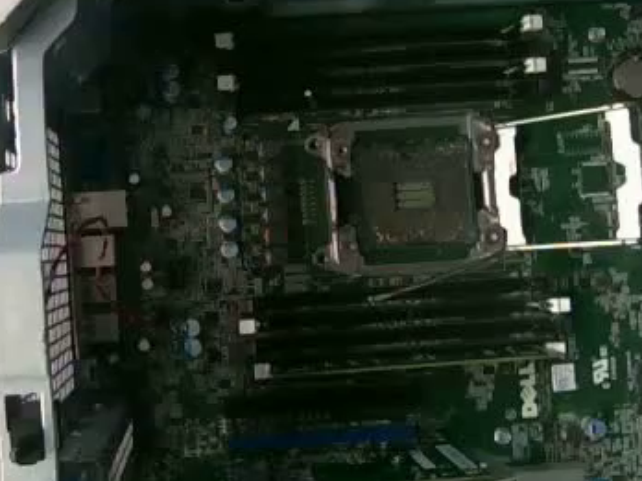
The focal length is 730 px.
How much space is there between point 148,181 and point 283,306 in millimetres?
89

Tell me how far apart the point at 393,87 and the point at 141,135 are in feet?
0.416

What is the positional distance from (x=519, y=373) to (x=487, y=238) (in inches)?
2.71

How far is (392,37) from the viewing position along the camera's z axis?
0.366 metres

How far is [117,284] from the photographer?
1.113 ft

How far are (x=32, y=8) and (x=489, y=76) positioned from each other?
9.31 inches

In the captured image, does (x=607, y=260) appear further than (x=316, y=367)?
Yes

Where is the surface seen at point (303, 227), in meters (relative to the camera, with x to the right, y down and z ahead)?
(-0.009, -0.006, 0.360)

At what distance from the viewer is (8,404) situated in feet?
0.641

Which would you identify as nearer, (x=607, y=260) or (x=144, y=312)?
(x=144, y=312)

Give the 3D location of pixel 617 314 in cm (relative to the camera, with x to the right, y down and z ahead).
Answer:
(14.6, 3.7, 38.4)

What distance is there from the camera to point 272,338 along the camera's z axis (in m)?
0.352

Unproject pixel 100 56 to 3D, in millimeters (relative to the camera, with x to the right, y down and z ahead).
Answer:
(-92, -77, 296)

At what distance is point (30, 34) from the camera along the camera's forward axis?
0.693 ft

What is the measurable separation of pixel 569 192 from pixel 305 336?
151 millimetres

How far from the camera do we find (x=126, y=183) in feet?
1.136

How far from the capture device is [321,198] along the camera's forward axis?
36.1 centimetres

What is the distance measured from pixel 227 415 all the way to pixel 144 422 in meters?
0.041

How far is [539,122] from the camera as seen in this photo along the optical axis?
379 mm

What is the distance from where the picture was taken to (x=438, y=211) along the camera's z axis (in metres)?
0.367
